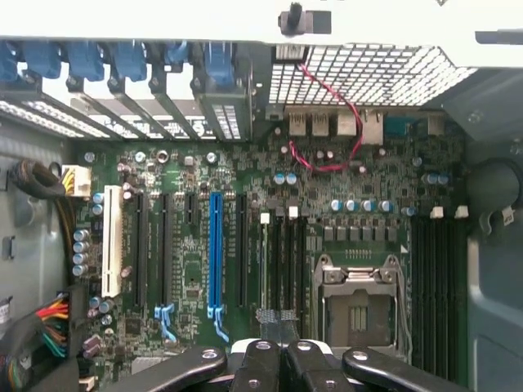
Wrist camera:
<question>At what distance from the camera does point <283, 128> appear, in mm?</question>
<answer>264</answer>
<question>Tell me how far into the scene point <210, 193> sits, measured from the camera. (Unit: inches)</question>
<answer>10.4</answer>
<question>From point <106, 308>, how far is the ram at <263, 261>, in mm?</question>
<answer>128</answer>
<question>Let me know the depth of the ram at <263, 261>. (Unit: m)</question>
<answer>0.252</answer>
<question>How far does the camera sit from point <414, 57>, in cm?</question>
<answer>15.8</answer>
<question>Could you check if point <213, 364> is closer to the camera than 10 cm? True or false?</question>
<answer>True.</answer>
